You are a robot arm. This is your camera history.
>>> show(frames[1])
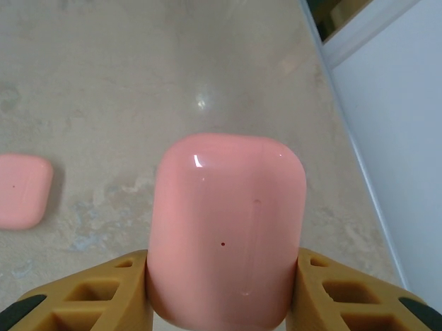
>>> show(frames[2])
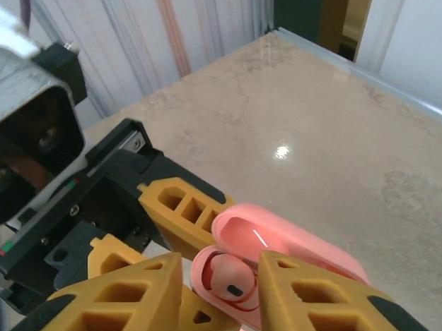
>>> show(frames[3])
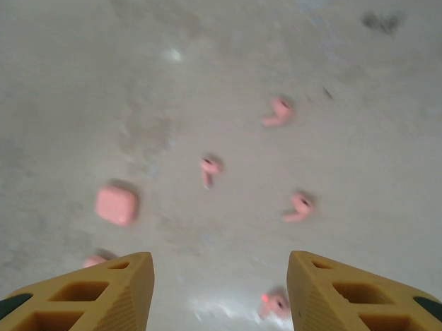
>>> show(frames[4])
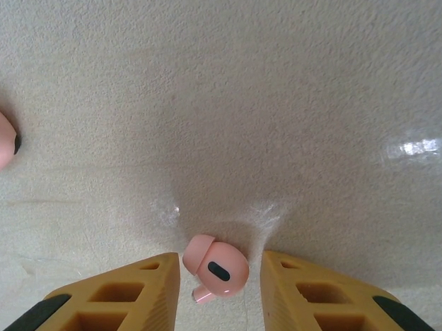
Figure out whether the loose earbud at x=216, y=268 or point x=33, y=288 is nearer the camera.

The loose earbud at x=216, y=268

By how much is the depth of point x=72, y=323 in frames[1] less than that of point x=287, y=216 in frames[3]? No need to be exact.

209 millimeters

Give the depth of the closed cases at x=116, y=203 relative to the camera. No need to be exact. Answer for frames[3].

About 346 millimeters

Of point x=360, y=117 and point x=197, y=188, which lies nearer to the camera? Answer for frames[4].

Point x=360, y=117

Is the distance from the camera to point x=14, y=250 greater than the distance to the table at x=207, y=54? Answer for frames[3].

Yes

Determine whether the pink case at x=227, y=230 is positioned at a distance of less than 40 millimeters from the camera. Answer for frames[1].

No

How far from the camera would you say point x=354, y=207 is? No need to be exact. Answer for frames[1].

About 412 millimeters

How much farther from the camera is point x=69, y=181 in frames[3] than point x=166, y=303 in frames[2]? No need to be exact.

342 millimeters

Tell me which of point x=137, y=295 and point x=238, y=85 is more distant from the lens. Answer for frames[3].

Point x=238, y=85

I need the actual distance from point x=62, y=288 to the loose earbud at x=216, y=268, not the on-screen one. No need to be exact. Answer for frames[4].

About 40 millimeters

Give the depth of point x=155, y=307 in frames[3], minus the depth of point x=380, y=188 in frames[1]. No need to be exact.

-187 millimeters

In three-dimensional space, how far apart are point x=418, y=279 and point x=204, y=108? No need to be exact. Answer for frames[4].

About 78 millimeters

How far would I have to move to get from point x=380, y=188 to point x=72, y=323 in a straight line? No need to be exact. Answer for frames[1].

About 566 millimeters

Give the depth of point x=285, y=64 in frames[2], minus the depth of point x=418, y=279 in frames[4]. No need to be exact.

537 millimeters

